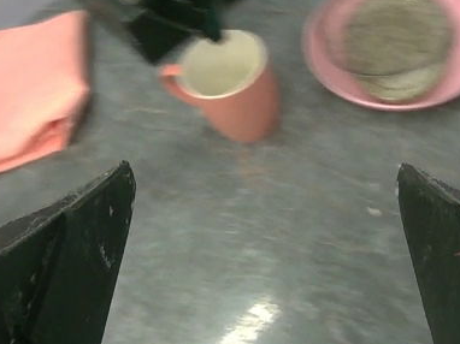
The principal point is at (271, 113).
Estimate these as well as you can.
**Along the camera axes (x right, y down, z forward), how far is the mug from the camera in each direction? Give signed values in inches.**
(-1.8, -1.4, 19.7)

